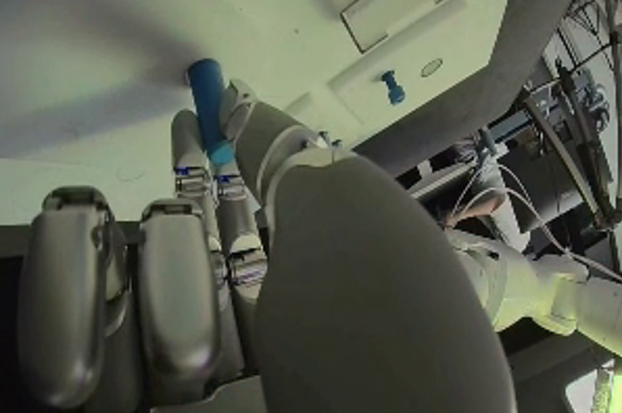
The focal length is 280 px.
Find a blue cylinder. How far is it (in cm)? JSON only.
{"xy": [205, 78], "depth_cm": 12.3}
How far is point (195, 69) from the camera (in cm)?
12.6
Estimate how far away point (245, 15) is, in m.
0.121
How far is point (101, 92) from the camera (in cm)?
11.7
